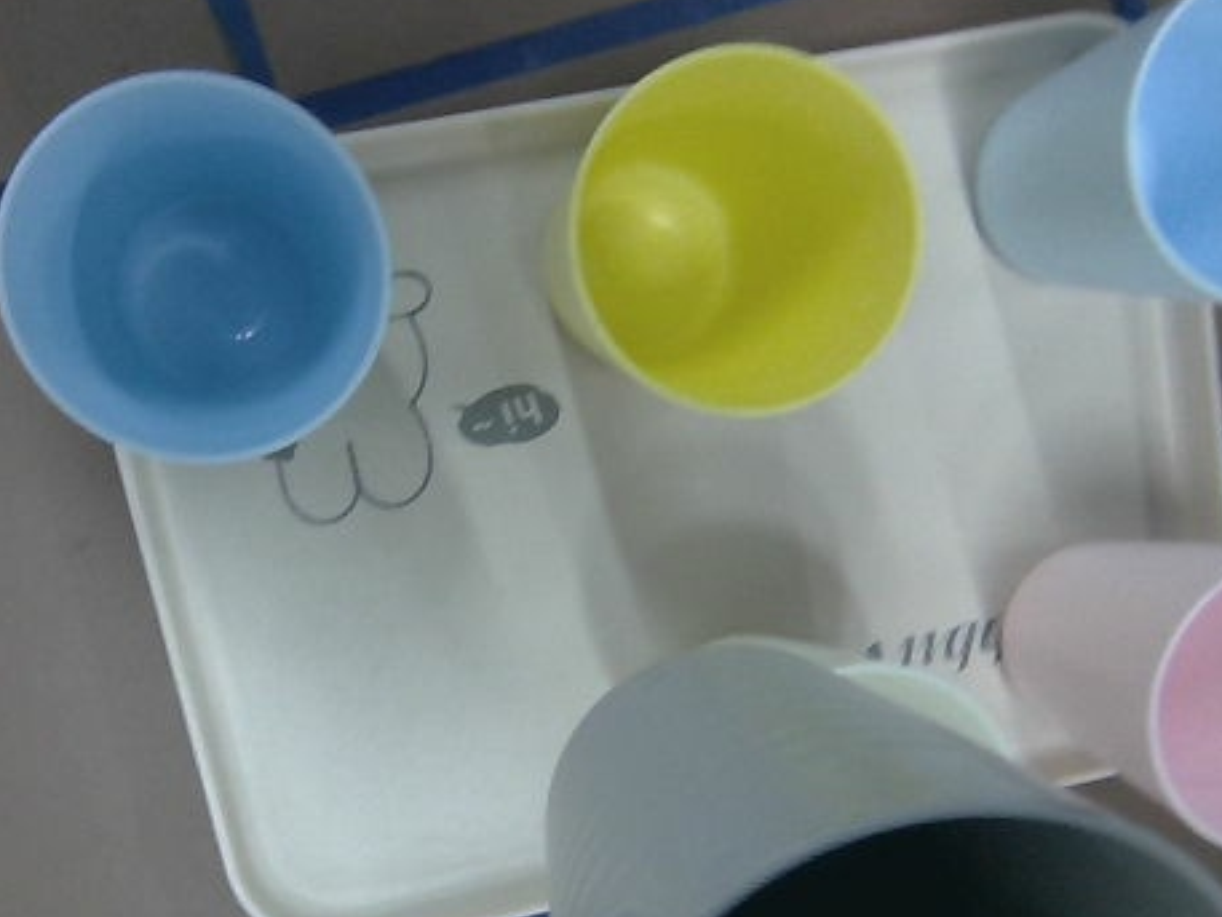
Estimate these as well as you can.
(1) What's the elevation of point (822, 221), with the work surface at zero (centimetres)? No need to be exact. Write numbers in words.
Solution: six centimetres
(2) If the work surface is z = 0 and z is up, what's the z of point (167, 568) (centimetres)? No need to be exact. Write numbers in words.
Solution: zero centimetres
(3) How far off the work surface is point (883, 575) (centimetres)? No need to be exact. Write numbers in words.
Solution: zero centimetres
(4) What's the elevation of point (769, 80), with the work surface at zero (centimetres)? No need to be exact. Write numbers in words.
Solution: eight centimetres
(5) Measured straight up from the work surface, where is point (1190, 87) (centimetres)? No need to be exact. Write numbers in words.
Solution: four centimetres
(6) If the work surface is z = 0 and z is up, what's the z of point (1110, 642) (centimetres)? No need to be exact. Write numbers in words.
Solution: six centimetres
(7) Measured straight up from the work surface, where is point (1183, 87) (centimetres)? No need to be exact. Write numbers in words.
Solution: three centimetres
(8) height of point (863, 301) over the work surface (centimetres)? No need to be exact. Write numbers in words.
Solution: eight centimetres
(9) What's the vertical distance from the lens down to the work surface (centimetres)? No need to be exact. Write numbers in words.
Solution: thirty-four centimetres
